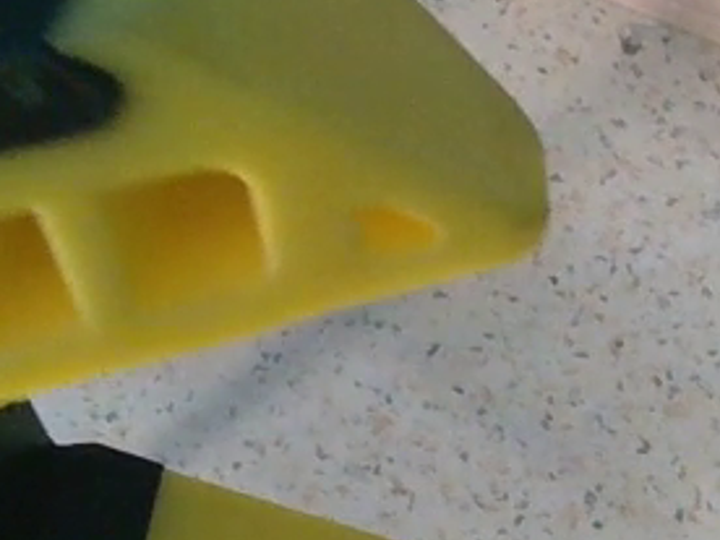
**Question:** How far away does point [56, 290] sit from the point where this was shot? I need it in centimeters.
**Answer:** 7.0 cm

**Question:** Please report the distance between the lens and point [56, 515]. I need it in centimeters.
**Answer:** 15.3 cm

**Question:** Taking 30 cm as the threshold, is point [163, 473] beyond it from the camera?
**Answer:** no

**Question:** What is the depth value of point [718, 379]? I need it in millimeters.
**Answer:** 236 mm

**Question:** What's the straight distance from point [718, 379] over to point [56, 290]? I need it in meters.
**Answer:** 0.197 m

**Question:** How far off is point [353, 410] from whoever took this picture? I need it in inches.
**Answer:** 10.7 in

